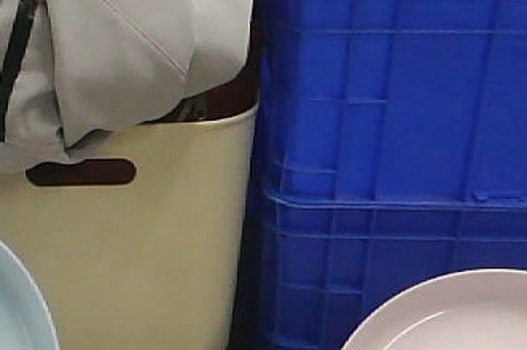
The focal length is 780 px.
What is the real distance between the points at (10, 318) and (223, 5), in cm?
23.2
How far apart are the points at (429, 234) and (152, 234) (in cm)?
20.9
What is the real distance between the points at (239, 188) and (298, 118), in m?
0.068
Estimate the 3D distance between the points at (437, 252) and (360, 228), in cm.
6.6
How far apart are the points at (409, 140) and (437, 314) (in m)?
0.183
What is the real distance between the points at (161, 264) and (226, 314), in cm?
8.0
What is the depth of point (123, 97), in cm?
45.0
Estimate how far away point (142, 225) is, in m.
0.573
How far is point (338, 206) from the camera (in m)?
0.573
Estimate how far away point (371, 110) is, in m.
0.547
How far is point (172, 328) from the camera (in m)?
0.614
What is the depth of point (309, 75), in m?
0.541
